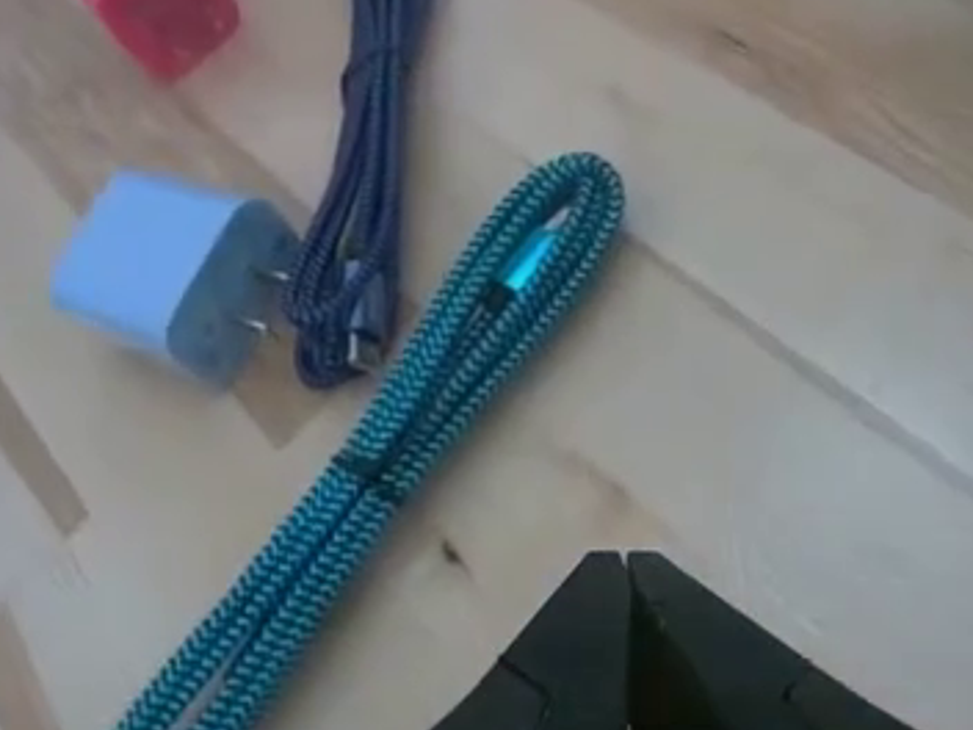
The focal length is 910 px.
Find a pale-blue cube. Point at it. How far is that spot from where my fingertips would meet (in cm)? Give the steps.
Where the fingertips would meet: pixel (628, 584), depth ≈ 10.9 cm
Pale-blue cube: pixel (164, 272), depth ≈ 20.1 cm
Ahead = object depth − fingertip depth = 20.1 − 10.9 = 9.2 cm
Right of the fingertips ≈ -9.4 cm
Down from the fingertips ≈ -5.4 cm
Straight-line distance = √(ahead² + right² + down²) = √(9.2² + (-9.4)² + (-5.4)²) = 14.2 cm
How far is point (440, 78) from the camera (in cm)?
23.2
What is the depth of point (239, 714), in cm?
17.2
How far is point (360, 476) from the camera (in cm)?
18.1
